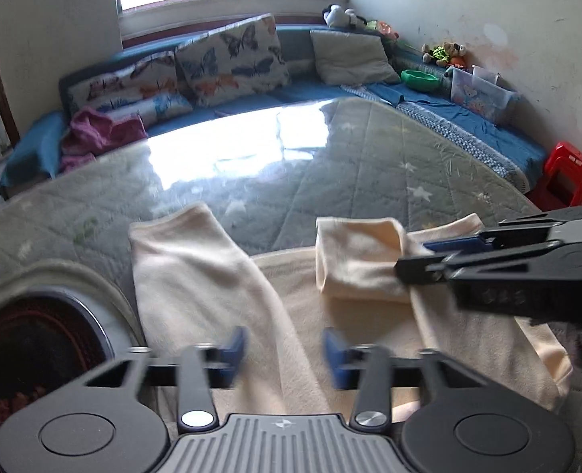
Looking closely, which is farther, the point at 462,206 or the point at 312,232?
the point at 462,206

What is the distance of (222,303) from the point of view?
0.19 meters

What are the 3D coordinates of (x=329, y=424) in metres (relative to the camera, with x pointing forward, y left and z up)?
(0.059, -0.009, -0.044)

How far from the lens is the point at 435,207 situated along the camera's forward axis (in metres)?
0.29

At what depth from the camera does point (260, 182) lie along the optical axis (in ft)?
1.01

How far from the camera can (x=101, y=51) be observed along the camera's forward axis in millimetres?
1219

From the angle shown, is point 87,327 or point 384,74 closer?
point 87,327

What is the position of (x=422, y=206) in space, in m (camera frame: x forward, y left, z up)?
(0.290, -0.137, 0.034)

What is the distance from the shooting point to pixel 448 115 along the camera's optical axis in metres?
1.39

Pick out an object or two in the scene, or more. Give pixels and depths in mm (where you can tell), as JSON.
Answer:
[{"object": "red stool", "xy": [567, 176]}, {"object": "blue sofa", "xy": [315, 92], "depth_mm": 1579}]

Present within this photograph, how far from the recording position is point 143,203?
0.29m

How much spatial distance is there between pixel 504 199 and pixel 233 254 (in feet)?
1.12

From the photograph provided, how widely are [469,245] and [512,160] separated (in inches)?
52.48

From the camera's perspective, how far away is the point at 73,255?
234 mm

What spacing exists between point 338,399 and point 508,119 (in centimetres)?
204.2

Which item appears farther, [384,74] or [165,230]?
[384,74]

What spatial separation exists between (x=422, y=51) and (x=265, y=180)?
2.31 meters

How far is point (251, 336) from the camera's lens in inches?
7.01
